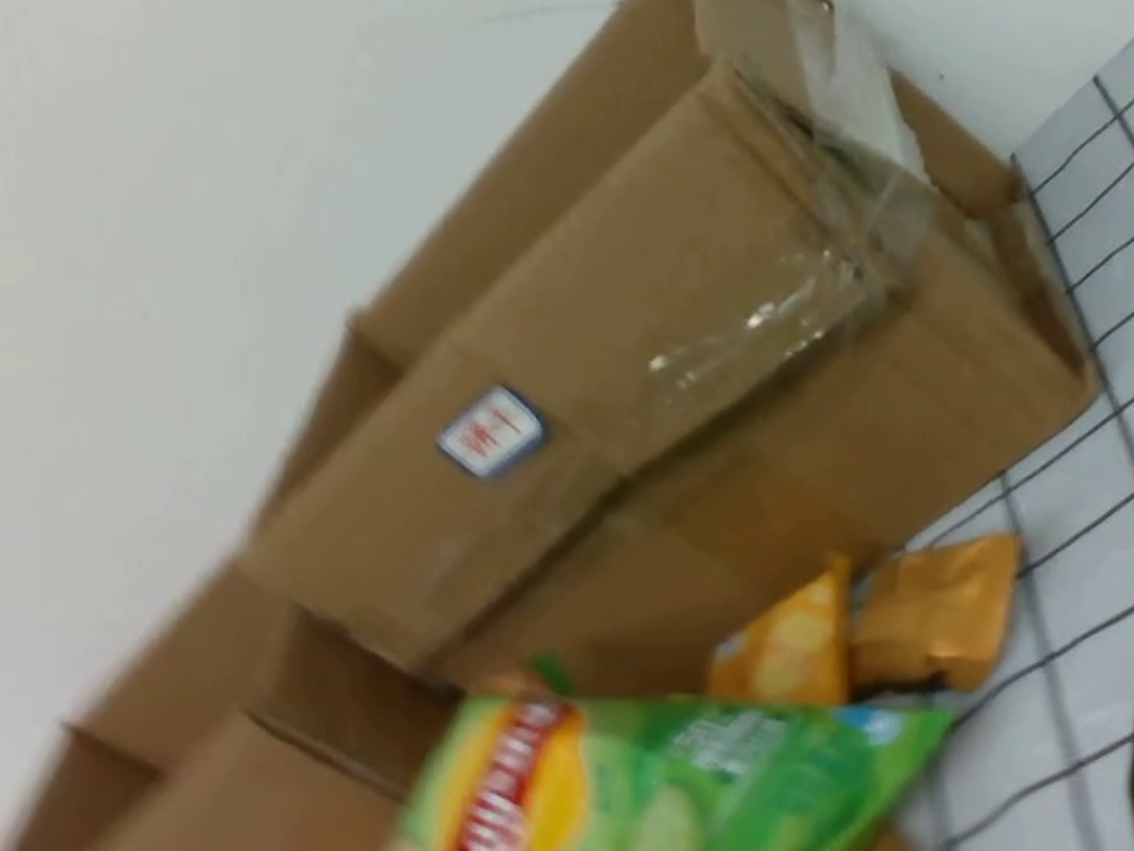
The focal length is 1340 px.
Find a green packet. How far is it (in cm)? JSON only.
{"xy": [528, 774], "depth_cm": 40.3}
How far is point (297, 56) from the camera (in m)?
0.584
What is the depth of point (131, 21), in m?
0.573
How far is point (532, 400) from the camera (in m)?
0.445
